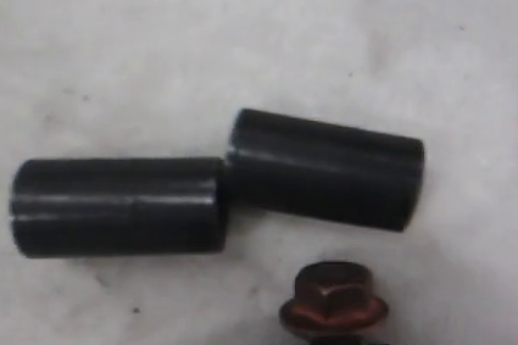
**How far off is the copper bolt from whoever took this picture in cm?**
9.6 centimetres

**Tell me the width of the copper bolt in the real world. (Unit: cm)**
1.6 centimetres

